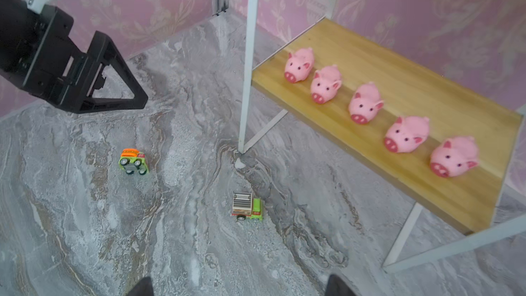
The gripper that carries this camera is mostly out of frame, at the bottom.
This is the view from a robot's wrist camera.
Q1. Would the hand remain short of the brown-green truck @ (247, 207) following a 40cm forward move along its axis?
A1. No.

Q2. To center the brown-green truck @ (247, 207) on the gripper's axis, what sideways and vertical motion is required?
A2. It's 1.4cm right and 13.7cm down in the gripper's frame.

